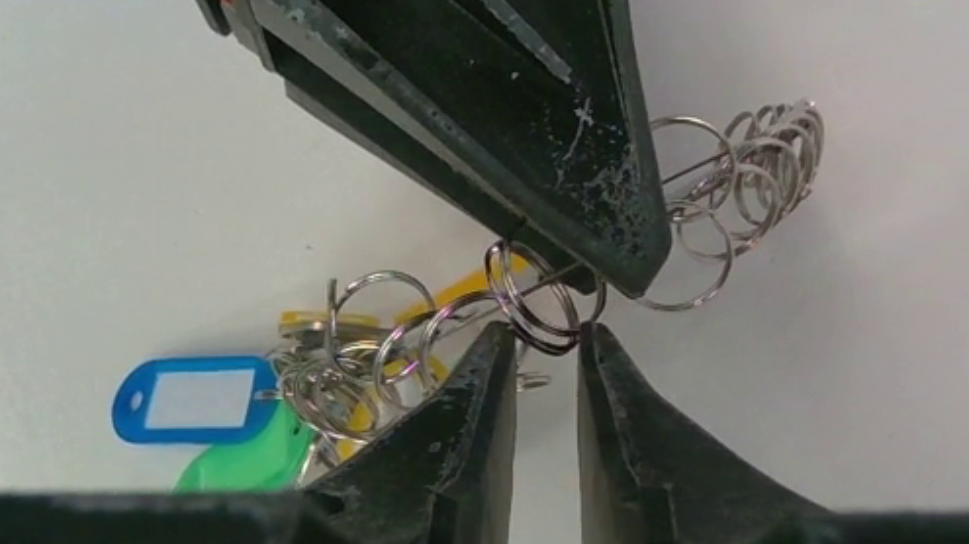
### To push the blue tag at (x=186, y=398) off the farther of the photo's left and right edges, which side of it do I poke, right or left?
Left.

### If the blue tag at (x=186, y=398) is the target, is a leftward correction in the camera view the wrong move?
No.

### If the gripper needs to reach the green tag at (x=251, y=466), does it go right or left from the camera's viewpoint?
Left.

